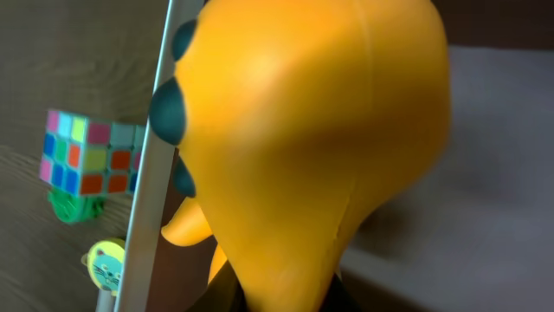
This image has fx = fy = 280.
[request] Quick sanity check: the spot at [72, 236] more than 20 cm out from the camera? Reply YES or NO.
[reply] YES
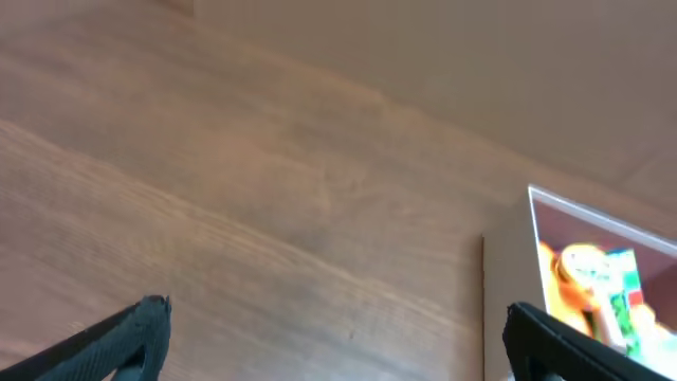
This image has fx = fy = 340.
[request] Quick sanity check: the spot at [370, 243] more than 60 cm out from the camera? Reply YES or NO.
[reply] NO
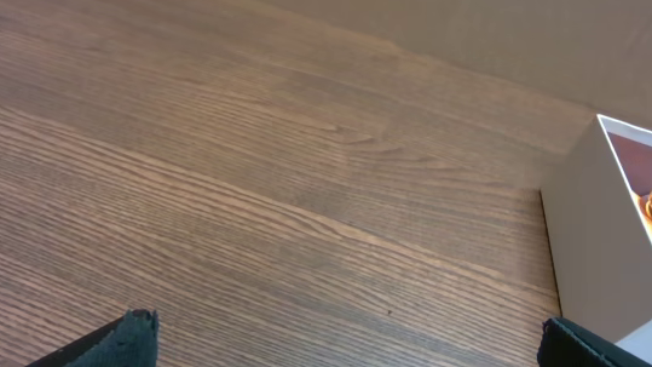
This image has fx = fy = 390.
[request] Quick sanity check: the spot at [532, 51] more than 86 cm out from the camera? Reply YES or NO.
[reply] NO
